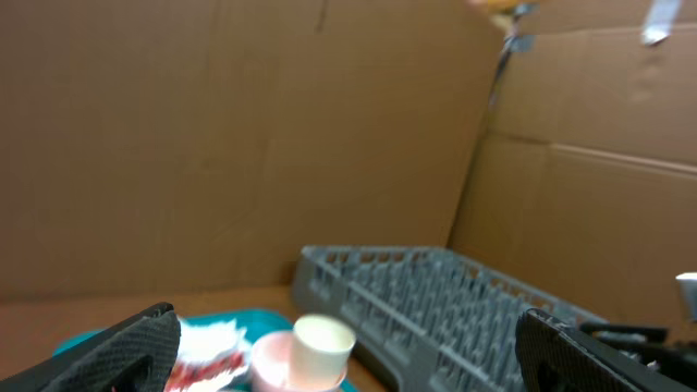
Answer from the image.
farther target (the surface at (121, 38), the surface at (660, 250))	the surface at (660, 250)
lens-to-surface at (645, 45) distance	33 inches
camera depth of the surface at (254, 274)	28 inches
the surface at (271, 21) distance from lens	23 inches
